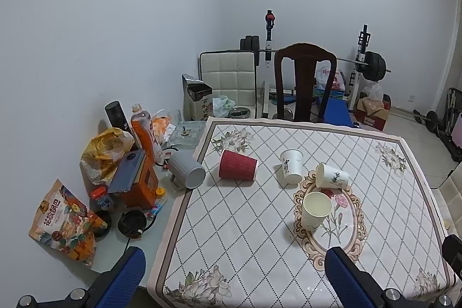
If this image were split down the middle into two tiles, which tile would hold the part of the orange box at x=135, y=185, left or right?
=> left
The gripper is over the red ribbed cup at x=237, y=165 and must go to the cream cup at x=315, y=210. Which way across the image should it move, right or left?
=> right
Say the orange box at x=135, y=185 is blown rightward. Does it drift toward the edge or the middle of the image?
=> the middle
